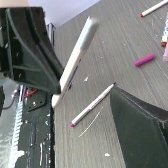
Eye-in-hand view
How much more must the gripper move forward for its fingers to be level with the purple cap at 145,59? Around 6.9 in
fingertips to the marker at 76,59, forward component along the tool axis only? Around 1.7 in
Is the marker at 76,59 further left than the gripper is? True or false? False
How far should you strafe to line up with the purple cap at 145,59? Right 7.1 in
